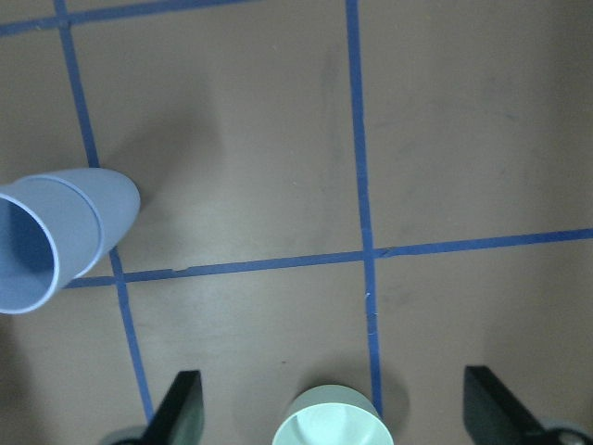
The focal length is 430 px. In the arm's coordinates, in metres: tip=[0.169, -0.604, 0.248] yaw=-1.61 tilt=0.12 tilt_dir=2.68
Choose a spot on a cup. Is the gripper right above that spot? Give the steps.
Cup: at (65, 218)
Spot straight below the gripper: (325, 230)
Error right in the image ≈ -0.169 m
Error up in the image ≈ 0.039 m
Image right, in the arm's axes = (cos(yaw), sin(yaw)) = (cos(-1.61), sin(-1.61)) = (-0.039, -0.999)
Image up, in the arm's axes = (-sin(yaw), cos(yaw)) = (0.999, -0.039)
Move = error right * image right + error up * image up = -0.169 * (-0.039, -0.999) + 0.039 * (0.999, -0.039) = (0.046, 0.167) m
New position = tip + move = (0.169, -0.604) + (0.046, 0.167) = (0.215, -0.437) m
Distance to move = sqrt(0.046^2 + 0.167^2) = 0.173 m
Lined up (within 0.02 m)? 0.173 >= 0.02, so no
